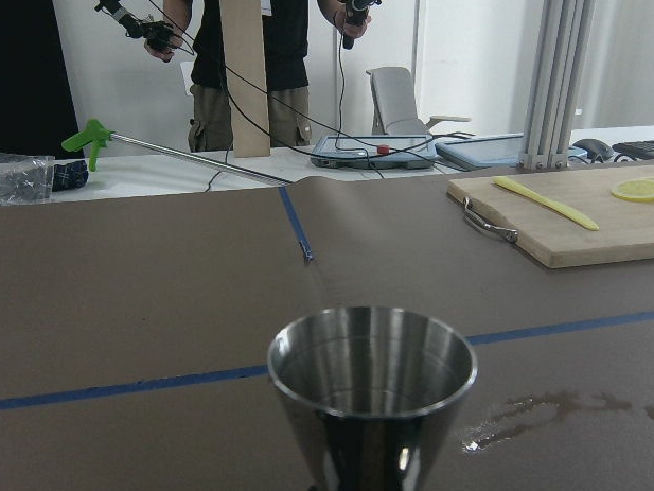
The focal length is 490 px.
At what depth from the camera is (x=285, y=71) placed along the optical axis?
158.2 cm

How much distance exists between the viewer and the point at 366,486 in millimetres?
171

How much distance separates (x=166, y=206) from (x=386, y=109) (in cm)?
169.5

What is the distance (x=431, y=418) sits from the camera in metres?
0.162

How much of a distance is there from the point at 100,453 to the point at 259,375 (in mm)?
101

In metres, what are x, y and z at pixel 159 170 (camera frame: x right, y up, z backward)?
(-0.394, 0.177, -1.164)

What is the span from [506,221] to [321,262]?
20.5 centimetres

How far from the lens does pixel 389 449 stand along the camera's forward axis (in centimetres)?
16.3

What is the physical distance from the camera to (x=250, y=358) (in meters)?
0.342

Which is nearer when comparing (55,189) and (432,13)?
(55,189)

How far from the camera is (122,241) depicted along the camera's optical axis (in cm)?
53.2

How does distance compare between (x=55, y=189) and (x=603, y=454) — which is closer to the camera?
(x=603, y=454)

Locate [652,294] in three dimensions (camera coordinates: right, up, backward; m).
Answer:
(0.273, -0.041, -0.411)

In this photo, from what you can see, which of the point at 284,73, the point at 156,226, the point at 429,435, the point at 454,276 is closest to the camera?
the point at 429,435

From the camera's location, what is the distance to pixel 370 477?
0.169 meters

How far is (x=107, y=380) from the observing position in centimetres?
32.3

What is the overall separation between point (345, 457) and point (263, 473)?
0.105m

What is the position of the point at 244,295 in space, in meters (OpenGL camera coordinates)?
(-0.071, -0.043, -0.421)

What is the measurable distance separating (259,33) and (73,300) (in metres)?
0.923

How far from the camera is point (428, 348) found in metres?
0.204

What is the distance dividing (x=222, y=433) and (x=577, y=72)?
659mm

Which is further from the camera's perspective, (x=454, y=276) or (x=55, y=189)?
(x=55, y=189)

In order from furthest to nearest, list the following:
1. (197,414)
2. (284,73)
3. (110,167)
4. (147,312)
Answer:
(284,73) → (110,167) → (147,312) → (197,414)
